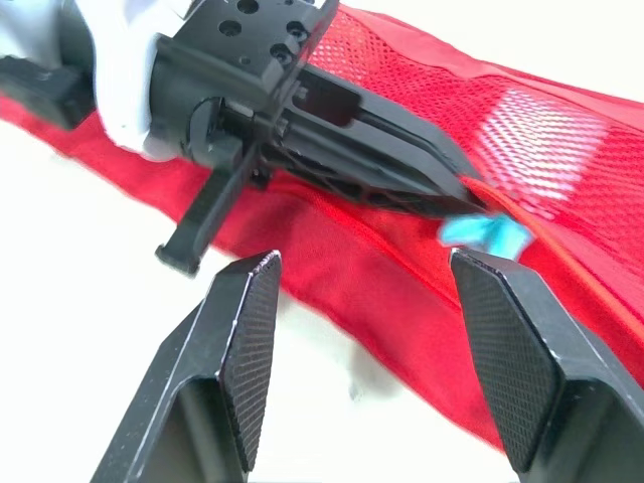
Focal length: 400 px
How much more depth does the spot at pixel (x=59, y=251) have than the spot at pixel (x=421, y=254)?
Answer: 2.5 centimetres.
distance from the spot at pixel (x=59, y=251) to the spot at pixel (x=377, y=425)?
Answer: 15.2 centimetres.
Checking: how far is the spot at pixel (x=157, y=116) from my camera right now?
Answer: 11.4 centimetres.
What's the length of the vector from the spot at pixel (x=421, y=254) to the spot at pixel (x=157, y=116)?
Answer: 10.0 centimetres.
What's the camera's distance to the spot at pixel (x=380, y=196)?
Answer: 13.3 centimetres.
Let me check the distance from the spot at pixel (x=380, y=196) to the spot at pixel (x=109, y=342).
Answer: 11.7 centimetres.
